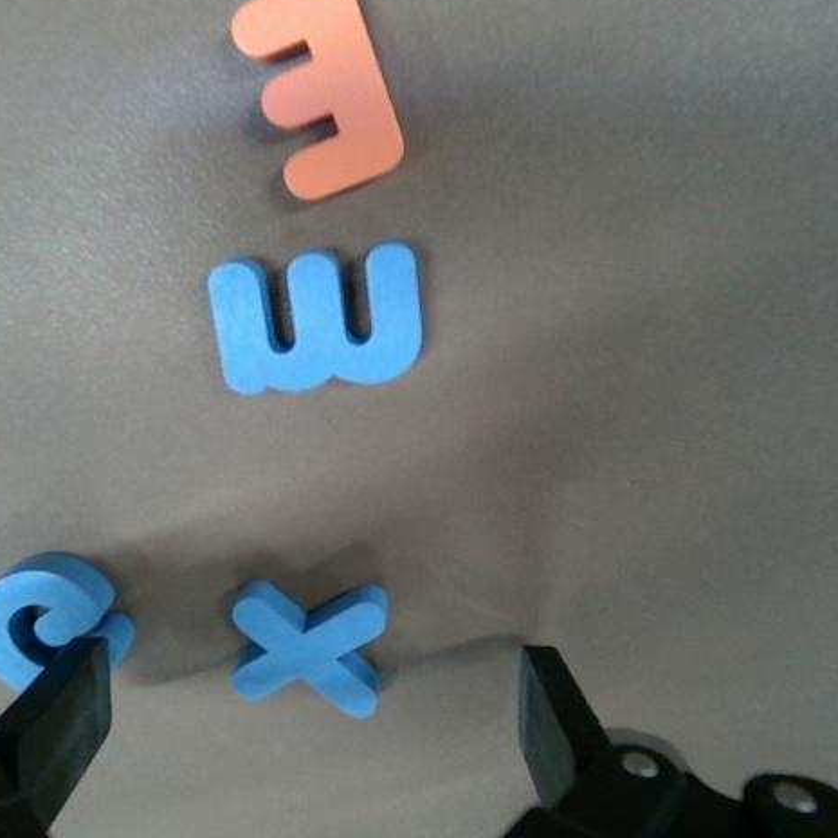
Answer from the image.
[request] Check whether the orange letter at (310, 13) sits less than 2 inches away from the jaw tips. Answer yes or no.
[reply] No
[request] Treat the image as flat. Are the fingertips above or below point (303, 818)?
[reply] Above
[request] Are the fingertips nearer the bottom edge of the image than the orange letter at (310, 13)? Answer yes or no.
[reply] Yes
